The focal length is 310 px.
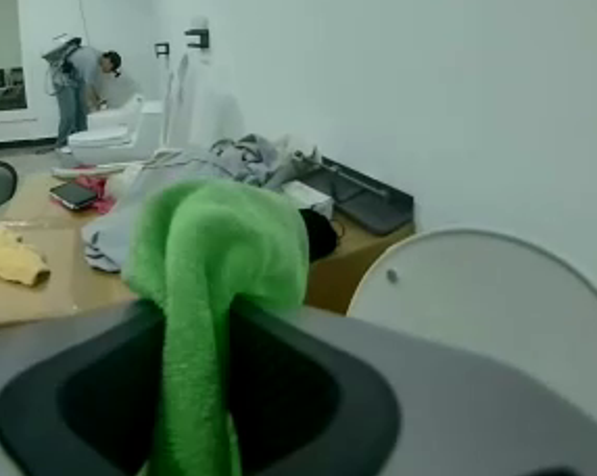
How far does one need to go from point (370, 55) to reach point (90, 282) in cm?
66.6

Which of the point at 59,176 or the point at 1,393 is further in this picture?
the point at 59,176

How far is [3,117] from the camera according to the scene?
2357 mm

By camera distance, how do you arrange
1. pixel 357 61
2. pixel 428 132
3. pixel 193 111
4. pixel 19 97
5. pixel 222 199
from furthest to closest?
pixel 19 97 → pixel 193 111 → pixel 357 61 → pixel 428 132 → pixel 222 199

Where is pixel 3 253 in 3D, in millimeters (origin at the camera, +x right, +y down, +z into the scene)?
(-442, 58, 364)

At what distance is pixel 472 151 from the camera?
0.493m

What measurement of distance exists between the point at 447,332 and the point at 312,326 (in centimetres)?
29.7

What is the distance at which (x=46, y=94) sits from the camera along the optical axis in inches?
98.58

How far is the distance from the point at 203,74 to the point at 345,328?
1.773 meters

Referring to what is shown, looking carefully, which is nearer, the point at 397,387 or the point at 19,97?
the point at 397,387

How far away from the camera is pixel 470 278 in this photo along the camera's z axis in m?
0.308

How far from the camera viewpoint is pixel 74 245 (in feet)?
1.546

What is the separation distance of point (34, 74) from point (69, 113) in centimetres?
73.9

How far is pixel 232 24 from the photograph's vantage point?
1.076m

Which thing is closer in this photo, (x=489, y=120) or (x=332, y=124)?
(x=489, y=120)

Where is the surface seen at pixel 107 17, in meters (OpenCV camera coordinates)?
(-2.006, -2.344, 2.418)

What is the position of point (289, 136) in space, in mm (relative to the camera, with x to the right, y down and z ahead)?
(-20, -303, 939)

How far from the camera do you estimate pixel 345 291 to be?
612mm

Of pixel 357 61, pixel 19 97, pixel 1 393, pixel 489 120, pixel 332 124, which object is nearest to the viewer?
pixel 1 393

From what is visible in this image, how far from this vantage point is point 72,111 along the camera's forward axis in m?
2.499

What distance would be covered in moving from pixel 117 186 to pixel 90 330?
0.617m

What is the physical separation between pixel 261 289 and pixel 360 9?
2.251 feet

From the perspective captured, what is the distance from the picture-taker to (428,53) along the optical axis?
49.1 centimetres
